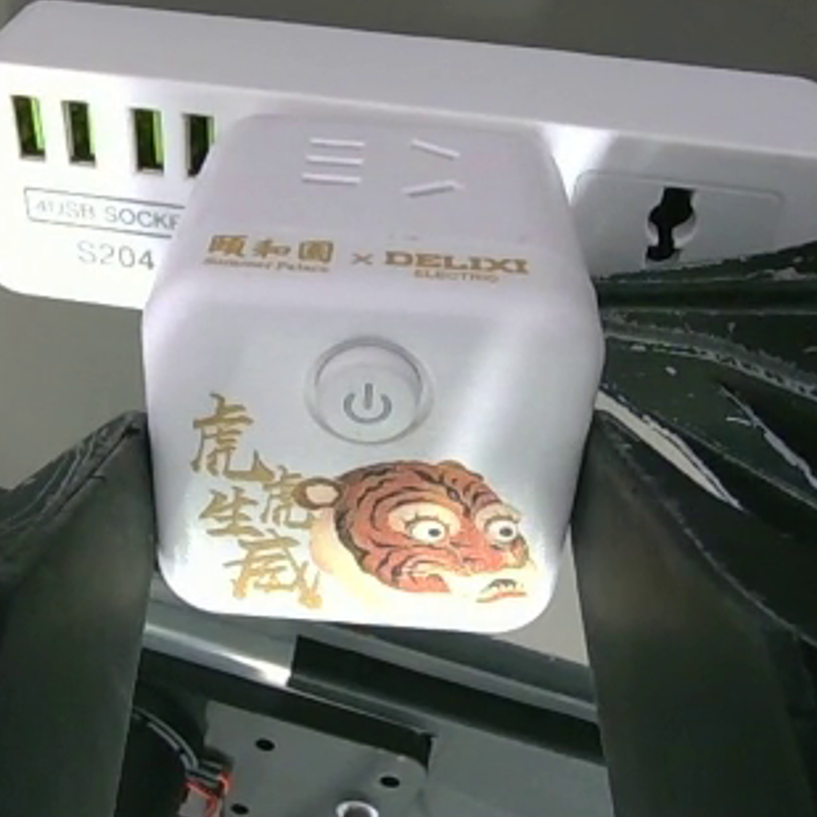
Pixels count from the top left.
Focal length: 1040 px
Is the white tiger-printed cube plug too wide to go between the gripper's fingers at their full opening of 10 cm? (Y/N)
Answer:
N.
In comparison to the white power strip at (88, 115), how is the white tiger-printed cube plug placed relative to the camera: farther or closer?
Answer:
Closer.
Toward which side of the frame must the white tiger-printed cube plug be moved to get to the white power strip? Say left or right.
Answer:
Left.
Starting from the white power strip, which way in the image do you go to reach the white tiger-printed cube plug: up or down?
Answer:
Down.
